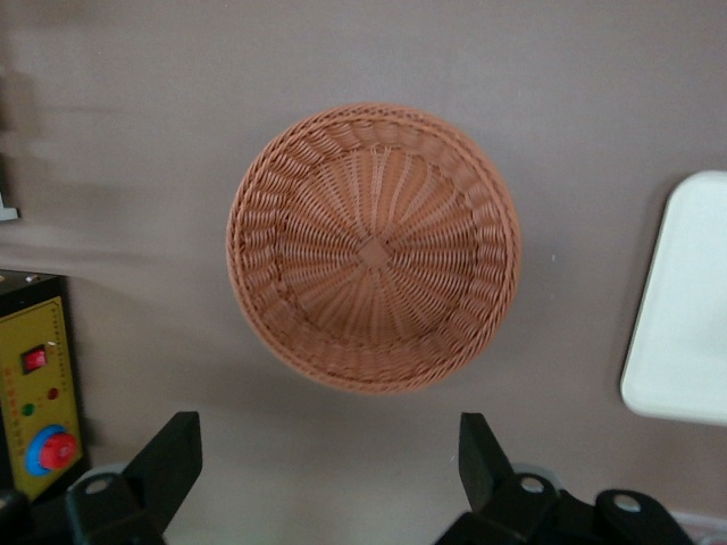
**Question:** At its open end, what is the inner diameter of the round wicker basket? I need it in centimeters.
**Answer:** 27.5 centimeters.

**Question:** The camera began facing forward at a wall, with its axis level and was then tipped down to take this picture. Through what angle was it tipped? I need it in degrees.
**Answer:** 74°.

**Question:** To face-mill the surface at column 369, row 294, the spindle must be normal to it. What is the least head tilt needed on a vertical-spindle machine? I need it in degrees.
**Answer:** 2°.

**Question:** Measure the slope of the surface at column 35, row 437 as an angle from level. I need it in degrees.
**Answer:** 89°.

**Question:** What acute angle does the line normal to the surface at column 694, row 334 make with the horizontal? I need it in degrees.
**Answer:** 89°.

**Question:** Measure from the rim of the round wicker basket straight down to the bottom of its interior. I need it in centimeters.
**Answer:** 4.2 centimeters.

